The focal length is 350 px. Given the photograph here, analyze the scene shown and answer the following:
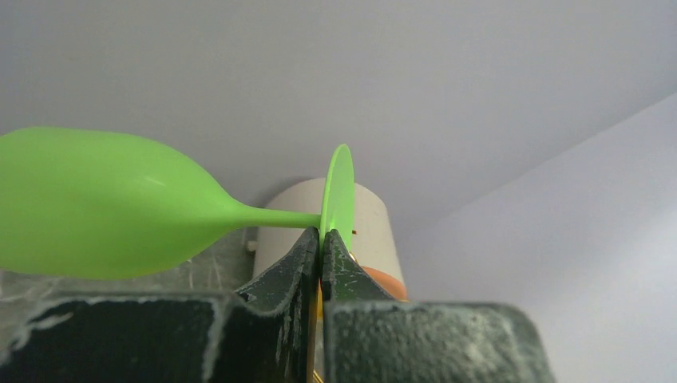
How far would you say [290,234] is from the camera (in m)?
0.504

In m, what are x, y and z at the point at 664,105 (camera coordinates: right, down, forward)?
(0.671, -0.180, 0.699)

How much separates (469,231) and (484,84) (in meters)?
0.487

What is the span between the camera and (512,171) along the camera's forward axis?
83.2 cm

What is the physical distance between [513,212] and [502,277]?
16.2cm

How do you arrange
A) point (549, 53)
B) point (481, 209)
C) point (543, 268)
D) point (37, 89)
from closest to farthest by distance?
point (37, 89) < point (549, 53) < point (543, 268) < point (481, 209)

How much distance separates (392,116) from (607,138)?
0.550 m

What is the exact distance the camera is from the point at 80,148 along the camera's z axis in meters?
0.129

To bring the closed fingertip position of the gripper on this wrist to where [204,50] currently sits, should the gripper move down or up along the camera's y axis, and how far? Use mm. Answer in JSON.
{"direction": "up", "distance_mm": 173}

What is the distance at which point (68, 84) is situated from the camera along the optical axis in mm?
363

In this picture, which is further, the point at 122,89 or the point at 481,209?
the point at 481,209

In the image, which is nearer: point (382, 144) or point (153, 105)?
point (153, 105)

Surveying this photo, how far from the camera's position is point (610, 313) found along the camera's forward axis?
693 millimetres

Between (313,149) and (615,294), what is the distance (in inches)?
26.74

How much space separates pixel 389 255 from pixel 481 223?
1.586 feet

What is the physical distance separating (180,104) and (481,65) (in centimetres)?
41.7

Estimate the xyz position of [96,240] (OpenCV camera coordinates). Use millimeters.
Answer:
(-86, 17, 122)

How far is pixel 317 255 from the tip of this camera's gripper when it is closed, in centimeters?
3.5

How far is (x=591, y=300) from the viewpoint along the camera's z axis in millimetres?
718

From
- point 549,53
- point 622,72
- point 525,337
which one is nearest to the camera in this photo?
point 525,337

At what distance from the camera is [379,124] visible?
0.555 meters

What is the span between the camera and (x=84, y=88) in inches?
14.64

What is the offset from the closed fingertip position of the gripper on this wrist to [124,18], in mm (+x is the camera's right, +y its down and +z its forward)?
(-196, -183, 174)

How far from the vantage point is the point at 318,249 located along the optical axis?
11.9cm

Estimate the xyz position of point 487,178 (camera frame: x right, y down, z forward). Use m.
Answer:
(0.361, -0.037, 0.826)

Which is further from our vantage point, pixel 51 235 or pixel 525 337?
pixel 51 235

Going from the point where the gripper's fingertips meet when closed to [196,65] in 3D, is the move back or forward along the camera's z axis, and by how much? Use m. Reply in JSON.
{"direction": "forward", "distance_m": 0.235}
